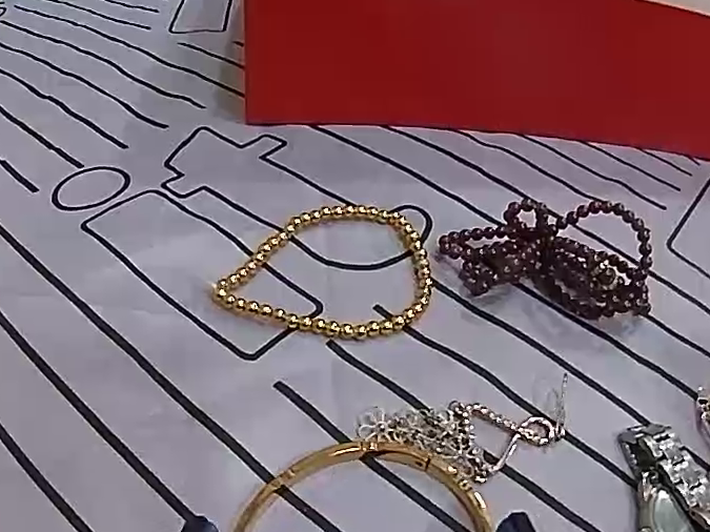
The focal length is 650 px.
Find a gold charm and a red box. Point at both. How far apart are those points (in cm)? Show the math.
Gold charm: at (297, 224), depth ≈ 18.6 cm
Red box: at (419, 11), depth ≈ 19.4 cm
Difference in the image plane ≈ 8.7 cm
Depth difference = 19.4 − 18.6 = 0.8 cm
Distance = √(difference in the image plane² + depth difference²) = √(8.7² + 0.8²) = 8.7 cm
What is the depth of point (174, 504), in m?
0.132
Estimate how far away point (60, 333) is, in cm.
15.7
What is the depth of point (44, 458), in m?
0.134
